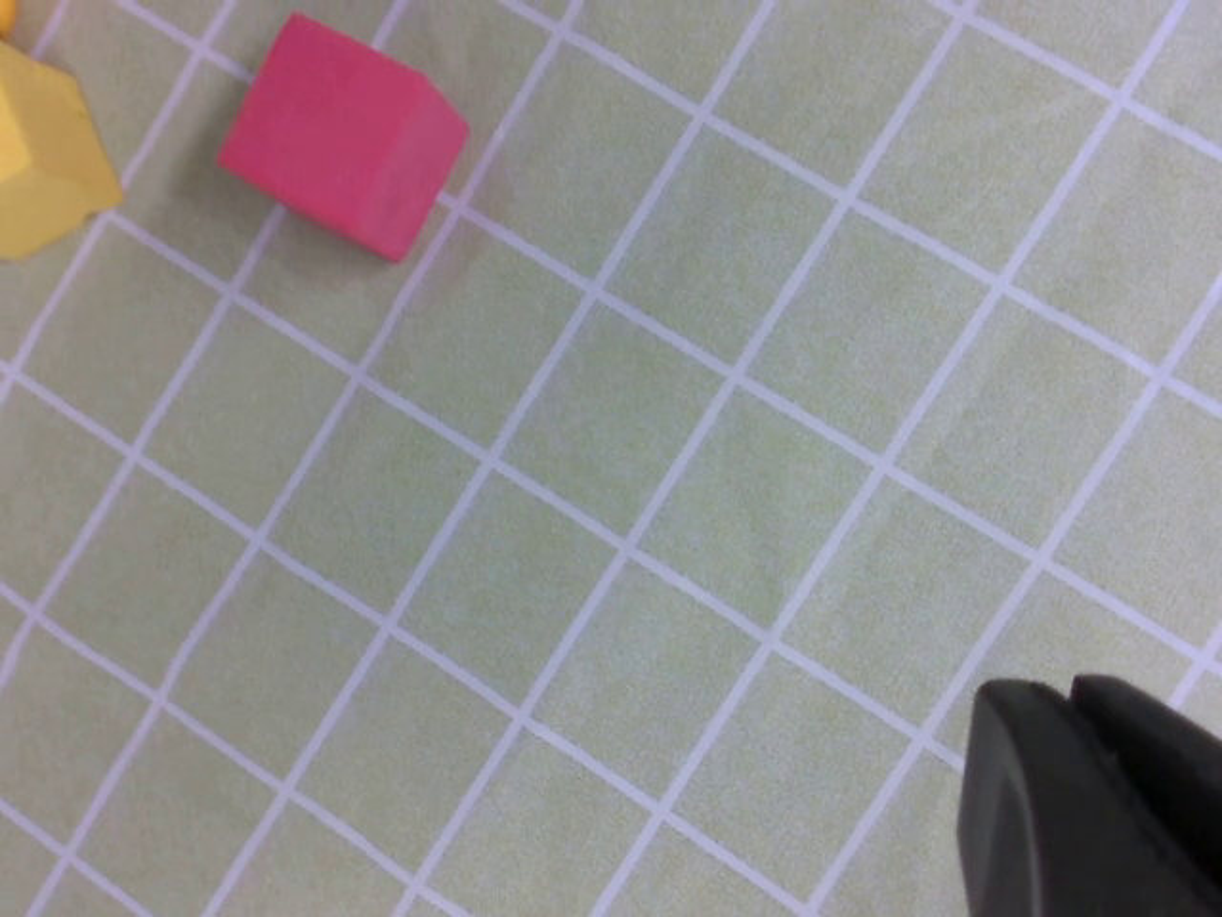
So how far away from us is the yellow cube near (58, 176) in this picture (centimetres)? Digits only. 27
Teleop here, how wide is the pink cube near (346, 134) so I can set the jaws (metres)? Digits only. 0.05
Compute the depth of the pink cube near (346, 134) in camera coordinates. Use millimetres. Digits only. 246
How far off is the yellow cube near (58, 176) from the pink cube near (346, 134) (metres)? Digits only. 0.07
